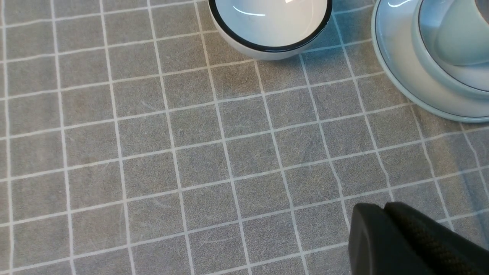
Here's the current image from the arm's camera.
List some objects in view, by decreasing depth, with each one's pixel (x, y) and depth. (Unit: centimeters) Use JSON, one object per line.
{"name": "light blue plate", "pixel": [391, 24], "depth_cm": 36.1}
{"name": "white bowl", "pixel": [263, 29], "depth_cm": 33.8}
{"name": "light blue cup", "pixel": [462, 39], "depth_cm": 31.8}

